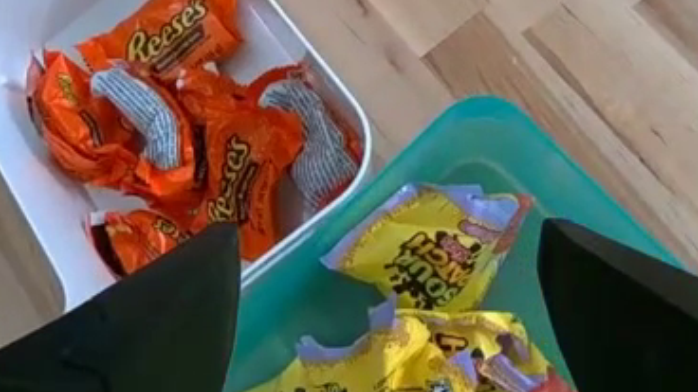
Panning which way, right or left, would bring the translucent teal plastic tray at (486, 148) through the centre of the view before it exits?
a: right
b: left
a: right
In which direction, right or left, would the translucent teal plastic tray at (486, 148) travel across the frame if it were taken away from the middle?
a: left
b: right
b: right
